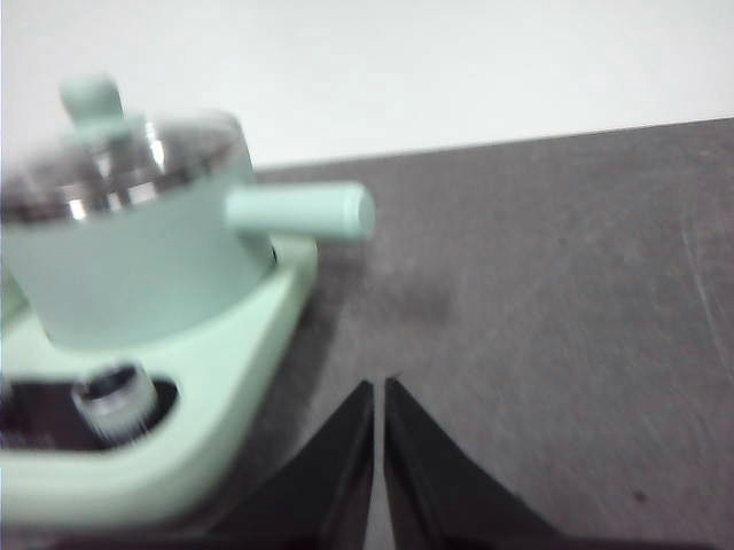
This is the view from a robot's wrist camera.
Is the target, the lid, left or right of where the fingers are?
Left, judging by the image.
Along the approach axis only, how far from the fingertips to the lid? Report lengths in millimeters.
201 mm.
As seen by the hand camera, should the hand move up or down to line up on the lid?
It has to go up to point at the lid.
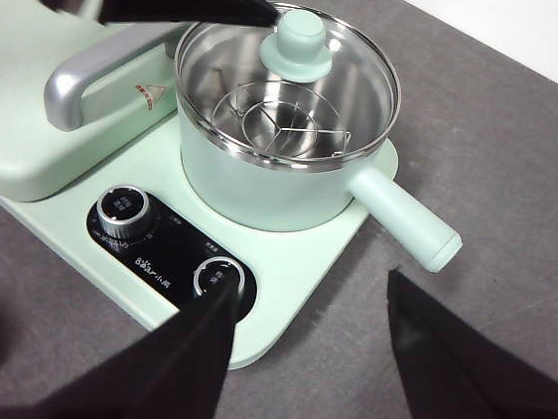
Is the target, the mint-green knob, left or right of where the fingers are?
Left, judging by the image.
Along the approach axis only, how far from the fingertips to the mint-green knob? Report lengths in millimeters.
179 mm.
As seen by the hand camera, should the hand move up or down to line up on the mint-green knob?
It has to go up to point at the mint-green knob.
